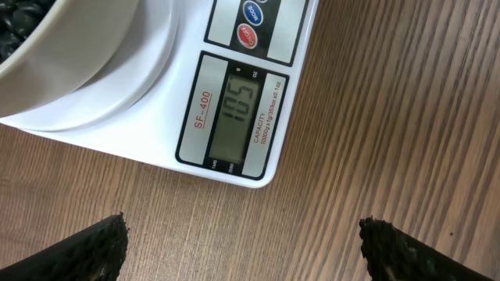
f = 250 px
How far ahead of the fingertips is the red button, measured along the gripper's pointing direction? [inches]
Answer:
3.7
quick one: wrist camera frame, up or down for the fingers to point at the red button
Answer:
up
